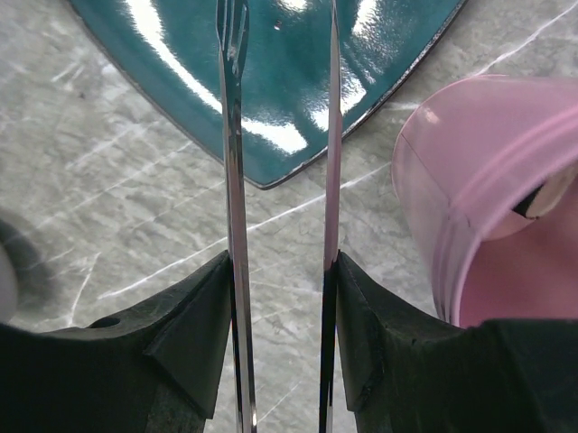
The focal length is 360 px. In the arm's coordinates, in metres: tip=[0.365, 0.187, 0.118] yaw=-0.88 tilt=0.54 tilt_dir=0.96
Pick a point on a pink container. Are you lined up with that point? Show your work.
Pink container: pixel (494, 144)
Spot straight below the gripper: (314, 188)
Error right in the picture ≈ 0.068 m
Error up in the picture ≈ 0.053 m
Picture right, in the arm's axes = (cos(yaw), sin(yaw)) = (cos(-0.88), sin(-0.88)) = (0.637, -0.771)
Picture up, in the arm's axes = (-sin(yaw), cos(yaw)) = (0.771, 0.637)
Move = error right * picture right + error up * picture up = 0.068 * (0.637, -0.771) + 0.053 * (0.771, 0.637) = (0.084, -0.019) m
Target = tip + move = (0.365, 0.187) + (0.084, -0.019) = (0.449, 0.168) m
Distance to move = sqrt(0.084^2 + (-0.019)^2) = 0.086 m
Lined up (within 0.02 m)? 0.086 >= 0.02, so no
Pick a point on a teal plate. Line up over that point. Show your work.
Teal plate: pixel (159, 41)
Spot straight below the gripper: (314, 188)
Error right in the picture ≈ -0.091 m
Error up in the picture ≈ 0.094 m
Picture right, in the arm's axes = (cos(yaw), sin(yaw)) = (cos(-0.88), sin(-0.88)) = (0.637, -0.771)
Picture up, in the arm's axes = (-sin(yaw), cos(yaw)) = (0.771, 0.637)
Move = error right * picture right + error up * picture up = -0.091 * (0.637, -0.771) + 0.094 * (0.771, 0.637) = (0.015, 0.130) m
Target = tip + move = (0.365, 0.187) + (0.015, 0.130) = (0.380, 0.317) m
Distance to move = sqrt(0.015^2 + 0.130^2) = 0.131 m
Lined up before the move (within 0.02 m)? 0.131 >= 0.02, so no
